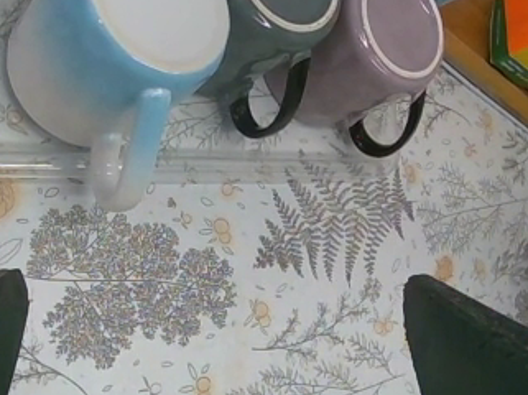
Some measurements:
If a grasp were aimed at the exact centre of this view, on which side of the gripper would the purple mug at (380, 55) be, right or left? Right.
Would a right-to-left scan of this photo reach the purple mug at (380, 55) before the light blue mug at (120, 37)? Yes.
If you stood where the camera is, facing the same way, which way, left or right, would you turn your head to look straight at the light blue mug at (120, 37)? Left.
